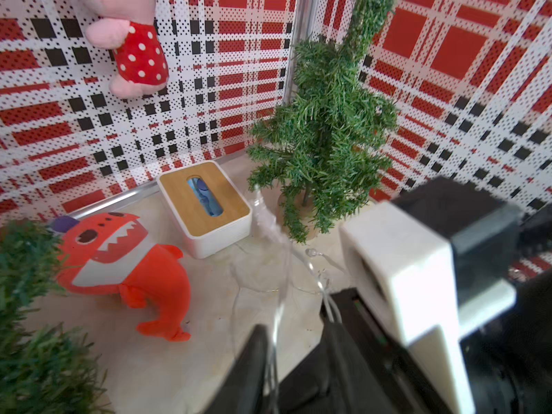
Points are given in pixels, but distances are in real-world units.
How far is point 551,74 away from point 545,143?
0.111 metres

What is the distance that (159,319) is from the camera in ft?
1.107

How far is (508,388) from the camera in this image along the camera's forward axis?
0.349 feet

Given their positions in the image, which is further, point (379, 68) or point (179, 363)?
point (379, 68)

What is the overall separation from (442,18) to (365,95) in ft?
0.924

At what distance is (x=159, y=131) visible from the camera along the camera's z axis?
0.542m

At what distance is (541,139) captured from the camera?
1.248ft

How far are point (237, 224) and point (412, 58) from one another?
0.490 m

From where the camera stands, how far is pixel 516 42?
13.98 inches

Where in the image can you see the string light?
(312,253)

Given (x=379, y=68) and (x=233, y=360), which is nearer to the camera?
(x=233, y=360)

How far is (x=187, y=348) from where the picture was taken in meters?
0.350

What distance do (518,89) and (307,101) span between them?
1.294ft

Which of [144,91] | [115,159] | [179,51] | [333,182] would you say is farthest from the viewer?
[115,159]

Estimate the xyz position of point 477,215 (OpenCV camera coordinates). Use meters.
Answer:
(0.058, 0.002, 0.062)

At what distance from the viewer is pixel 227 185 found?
49.4cm

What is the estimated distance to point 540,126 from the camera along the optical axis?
37.4cm

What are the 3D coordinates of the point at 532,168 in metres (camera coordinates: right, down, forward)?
(0.496, -0.069, 0.406)
